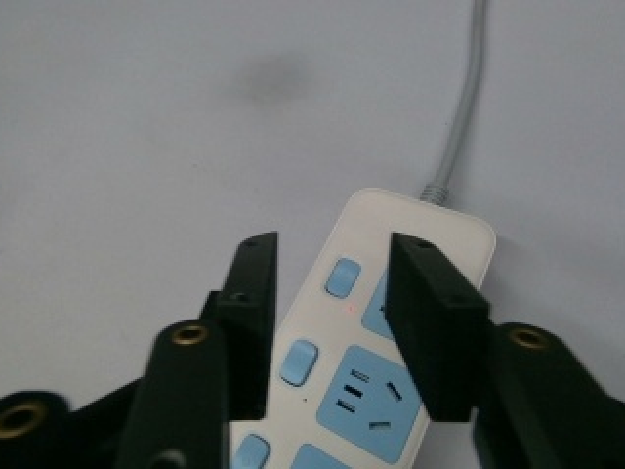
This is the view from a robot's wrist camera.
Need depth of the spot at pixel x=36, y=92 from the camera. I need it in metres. 0.363
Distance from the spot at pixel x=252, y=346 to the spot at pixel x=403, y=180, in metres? 0.182
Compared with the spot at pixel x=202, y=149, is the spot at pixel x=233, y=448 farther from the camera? No
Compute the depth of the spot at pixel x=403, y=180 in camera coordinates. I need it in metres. 0.239
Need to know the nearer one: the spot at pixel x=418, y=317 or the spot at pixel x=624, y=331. spot at pixel x=418, y=317
